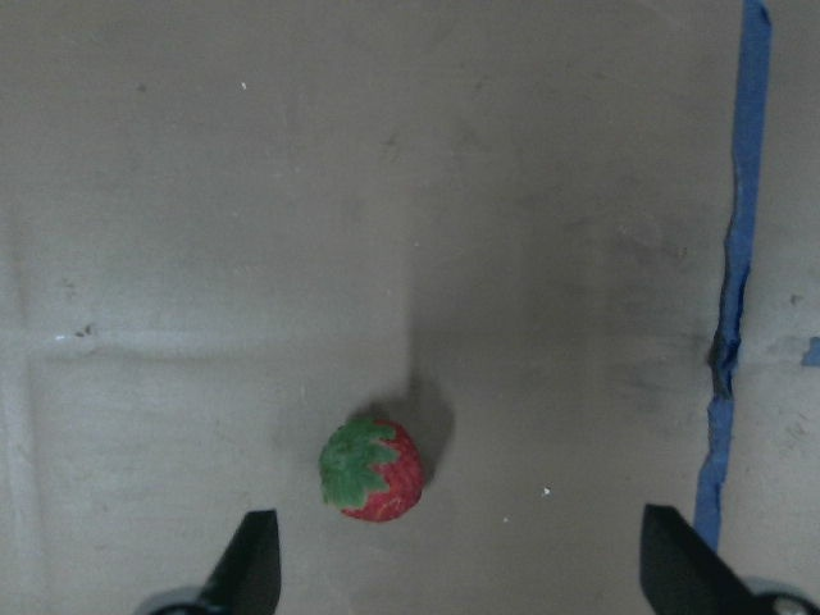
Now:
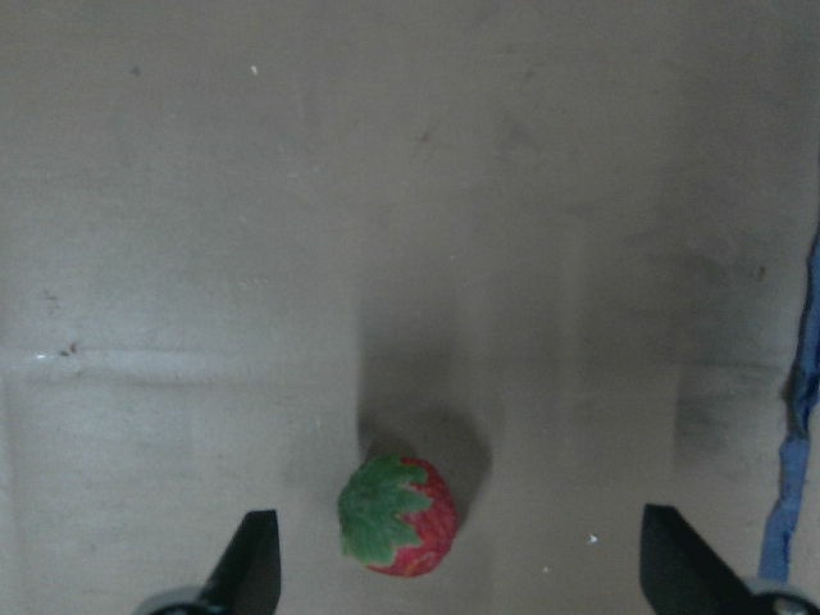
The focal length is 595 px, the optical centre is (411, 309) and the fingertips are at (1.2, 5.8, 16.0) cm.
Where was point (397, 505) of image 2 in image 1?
[369, 457]
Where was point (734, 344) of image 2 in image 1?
[664, 316]
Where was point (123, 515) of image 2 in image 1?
[132, 477]
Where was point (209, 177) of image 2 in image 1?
[205, 178]
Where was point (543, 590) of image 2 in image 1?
[503, 539]
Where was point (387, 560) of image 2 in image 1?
[359, 504]
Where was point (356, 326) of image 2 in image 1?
[335, 305]
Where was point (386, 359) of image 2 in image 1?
[361, 334]
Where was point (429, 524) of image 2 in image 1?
[397, 473]
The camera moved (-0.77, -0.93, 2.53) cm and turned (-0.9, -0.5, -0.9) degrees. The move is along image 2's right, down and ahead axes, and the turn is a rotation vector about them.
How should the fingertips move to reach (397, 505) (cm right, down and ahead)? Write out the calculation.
In image 1: (369, 457)
Lens distortion: small
Corrected for the turn = (369, 457) rotated by (0.9, 0.5, 0.9) degrees = (372, 446)
Shift in y = 446 - 505 = -59 px
Pixels from centre = 446 - 309 = 137 px
Depth = (focal length * move down - pixels from centre * move ahead) / shift = (595 * (-0.93) - 137 * 2.53) / (-59) = (-553.35 - 346.61) / (-59) = -899.96 / (-59) = 15.3 cm
Right of the camera = (x - centre x) * depth / focal length = (397 - 411) * 15.3 / 595 = -0.4 cm
Down from the camera = (y - centre y) * depth / focal length = (505 - 309) * 15.3 / 595 = 5.0 cm
Offset = (right, down, depth) - fingertips = (-0.4, 5.0, 15.3) - (1.2, 5.8, 16.0) = (-1.6, -0.8, -0.7) cm
Would the fingertips close on that exact spot? yes
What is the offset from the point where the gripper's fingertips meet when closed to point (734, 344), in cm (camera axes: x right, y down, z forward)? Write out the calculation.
In image 1: (664, 316)
Lens distortion: small
Corrected for the turn = (664, 316) rotated by (0.9, 0.5, 0.9) degrees = (670, 311)
Shift in x = 670 - 734 = -64 px
Pixels from centre = 670 - 411 = 259 px
Depth = (focal length * move right - pixels from centre * move ahead) / shift = (595 * (-0.77) - 259 * 2.53) / (-64) = (-458.15 - 655.27) / (-64) = -1113.42 / (-64) = 17.4 cm
Right of the camera = (x - centre x) * depth / focal length = (734 - 411) * 17.4 / 595 = 9.4 cm
Down from the camera = (y - centre y) * depth / focal length = (344 - 309) * 17.4 / 595 = 1.0 cm
Offset = (right, down, depth) - fingertips = (9.4, 1.0, 17.4) - (1.2, 5.8, 16.0) = (8.2, -4.8, 1.4) cm
Would the fingertips close on that exact spot? no
